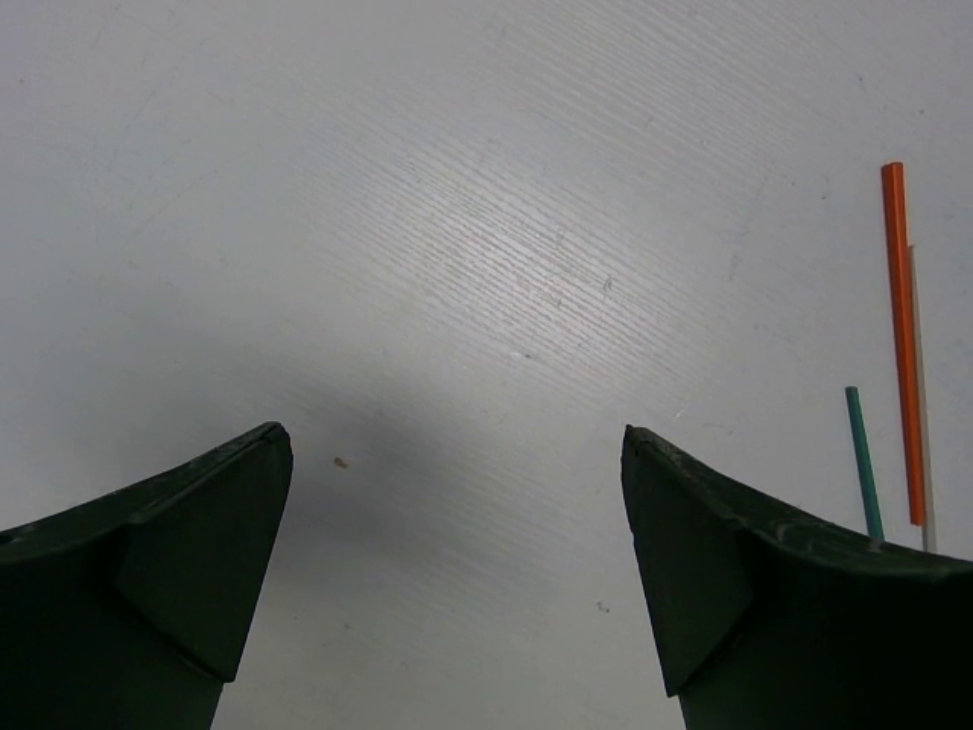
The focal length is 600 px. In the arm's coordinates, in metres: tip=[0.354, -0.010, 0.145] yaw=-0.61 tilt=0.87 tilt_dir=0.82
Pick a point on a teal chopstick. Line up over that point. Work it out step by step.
Teal chopstick: pixel (873, 517)
Going straight down, the gripper lands at: (423, 398)
Offset right in the image ≈ 0.233 m
Offset up in the image ≈ -0.065 m
Image right, in the arm's axes = (cos(yaw), sin(yaw)) = (cos(-0.61), sin(-0.61)) = (0.820, -0.573)
Image up, in the arm's axes = (-sin(yaw), cos(yaw)) = (0.573, 0.820)
Move = offset right * image right + offset up * image up = 0.233 * (0.820, -0.573) + (-0.065) * (0.573, 0.820) = (0.154, -0.187) m
Target = tip + move = (0.354, -0.010) + (0.154, -0.187) = (0.508, -0.197) m
Distance to move = sqrt(0.154^2 + (-0.187)^2) = 0.242 m
Lined up to begin with (within 0.02 m)? 0.242 >= 0.02, so no
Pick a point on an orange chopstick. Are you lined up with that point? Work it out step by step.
Orange chopstick: pixel (893, 174)
Going straight down, the gripper lands at: (423, 398)
Offset right in the image ≈ 0.231 m
Offset up in the image ≈ 0.109 m
Image right, in the arm's axes = (cos(yaw), sin(yaw)) = (cos(-0.61), sin(-0.61)) = (0.820, -0.573)
Image up, in the arm's axes = (-sin(yaw), cos(yaw)) = (0.573, 0.820)
Move = offset right * image right + offset up * image up = 0.231 * (0.820, -0.573) + 0.109 * (0.573, 0.820) = (0.252, -0.043) m
Target = tip + move = (0.354, -0.010) + (0.252, -0.043) = (0.606, -0.053) m
Distance to move = sqrt(0.252^2 + (-0.043)^2) = 0.256 m
Lined up (within 0.02 m)? 0.256 >= 0.02, so no
